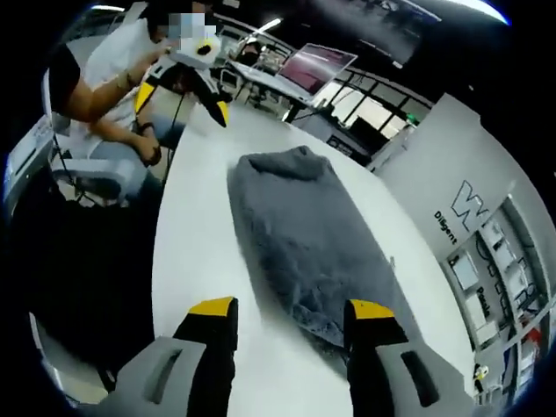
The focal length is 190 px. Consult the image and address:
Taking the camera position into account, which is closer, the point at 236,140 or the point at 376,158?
the point at 236,140

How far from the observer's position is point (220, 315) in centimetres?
7.8

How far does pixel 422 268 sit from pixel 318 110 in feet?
8.982

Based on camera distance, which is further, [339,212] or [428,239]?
[428,239]

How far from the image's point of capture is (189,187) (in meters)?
0.203

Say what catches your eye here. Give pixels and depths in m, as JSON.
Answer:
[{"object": "towel", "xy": [303, 233], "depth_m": 0.244}]

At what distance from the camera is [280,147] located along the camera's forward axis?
45.1 cm

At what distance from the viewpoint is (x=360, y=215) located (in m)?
0.404

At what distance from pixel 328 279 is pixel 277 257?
0.072 m

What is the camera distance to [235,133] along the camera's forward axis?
14.82 inches

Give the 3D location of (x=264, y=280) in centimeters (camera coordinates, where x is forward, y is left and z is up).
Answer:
(17.2, 1.3, -7.0)

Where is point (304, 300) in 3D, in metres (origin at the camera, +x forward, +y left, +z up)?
(0.168, -0.026, -0.092)

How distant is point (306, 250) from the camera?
222 millimetres

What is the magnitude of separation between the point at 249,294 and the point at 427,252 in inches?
36.97

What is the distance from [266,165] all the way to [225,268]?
0.616 feet

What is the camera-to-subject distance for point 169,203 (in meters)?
0.172

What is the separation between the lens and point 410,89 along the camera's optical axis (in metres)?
2.619

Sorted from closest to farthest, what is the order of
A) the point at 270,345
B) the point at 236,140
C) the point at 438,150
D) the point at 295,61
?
the point at 270,345 → the point at 236,140 → the point at 295,61 → the point at 438,150
